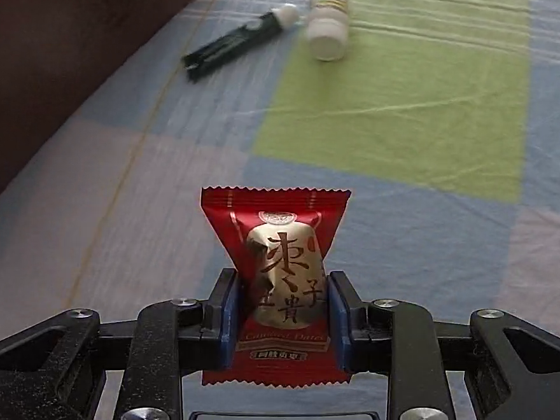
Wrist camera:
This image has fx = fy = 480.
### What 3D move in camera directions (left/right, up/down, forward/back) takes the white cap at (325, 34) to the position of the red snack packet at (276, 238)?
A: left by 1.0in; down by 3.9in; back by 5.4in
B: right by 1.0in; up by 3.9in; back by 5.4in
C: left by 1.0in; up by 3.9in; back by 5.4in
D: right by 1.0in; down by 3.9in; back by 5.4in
A: left by 1.0in; down by 3.9in; back by 5.4in

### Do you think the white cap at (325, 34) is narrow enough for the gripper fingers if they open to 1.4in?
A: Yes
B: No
A: Yes

